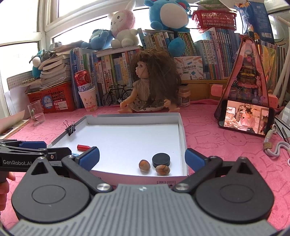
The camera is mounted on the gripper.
Q1. Does the nut located at column 144, row 165 stretch wider than 40 mm? Answer yes or no.
A1. No

Q2. I'd like the distance from the camera to the nut located at column 144, row 165.
A2. 223 mm

Q3. What depth does the camera see the puck located at column 161, row 159 at?
A3. 237 mm

